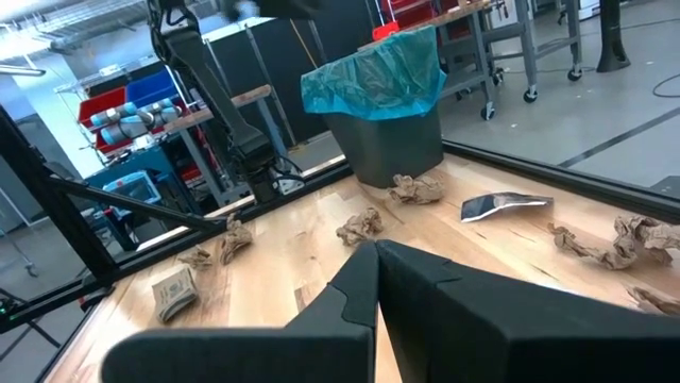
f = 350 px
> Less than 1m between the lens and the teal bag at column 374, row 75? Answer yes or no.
Yes.
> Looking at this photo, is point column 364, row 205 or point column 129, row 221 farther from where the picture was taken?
Point column 129, row 221, it's more distant.
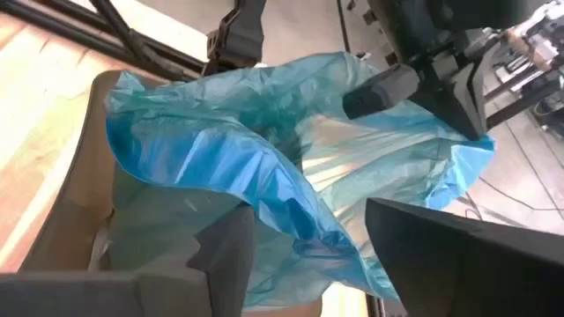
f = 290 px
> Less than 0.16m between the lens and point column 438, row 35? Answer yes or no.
No.
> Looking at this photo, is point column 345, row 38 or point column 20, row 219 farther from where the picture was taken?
Point column 345, row 38, it's more distant.
